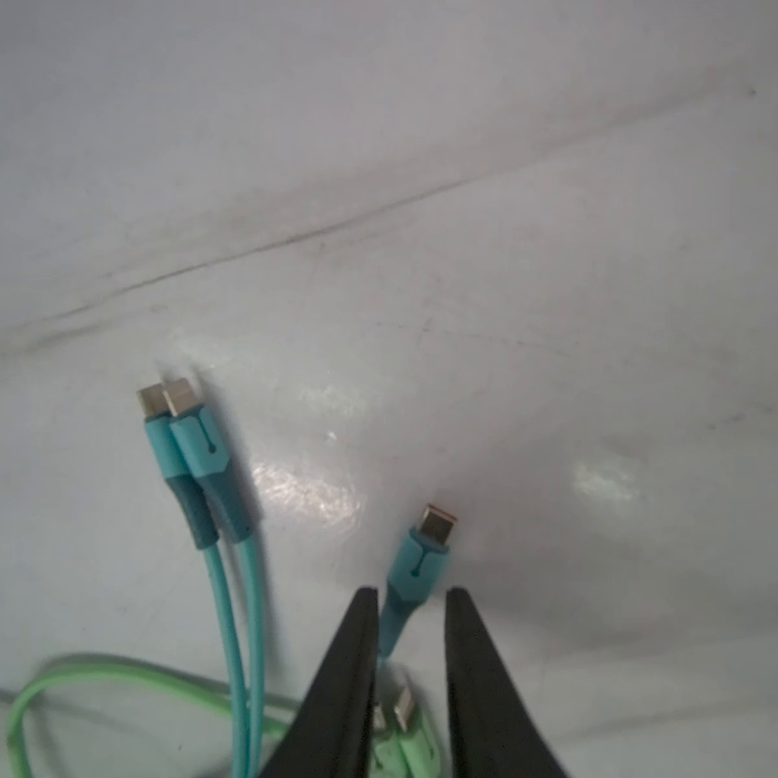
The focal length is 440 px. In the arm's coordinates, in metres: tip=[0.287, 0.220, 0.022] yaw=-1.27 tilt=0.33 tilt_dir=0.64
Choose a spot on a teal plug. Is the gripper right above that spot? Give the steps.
Teal plug: pixel (421, 557)
Spot straight below the gripper: (418, 592)
Offset right in the picture: about 0.000 m
Offset up in the picture: about 0.008 m
Picture right, in the arm's axes = (cos(yaw), sin(yaw)) = (cos(-1.27), sin(-1.27)) = (0.296, -0.955)
Picture up, in the arm's axes = (-sin(yaw), cos(yaw)) = (0.955, 0.296)
Move = offset right * picture right + offset up * picture up = 0.000 * (0.296, -0.955) + 0.008 * (0.955, 0.296) = (0.008, 0.002) m
Target = tip + move = (0.287, 0.220) + (0.008, 0.002) = (0.295, 0.222) m
Distance to move = sqrt(0.008^2 + 0.002^2) = 0.008 m
Lined up (within 0.02 m)? 0.008 < 0.02, so yes
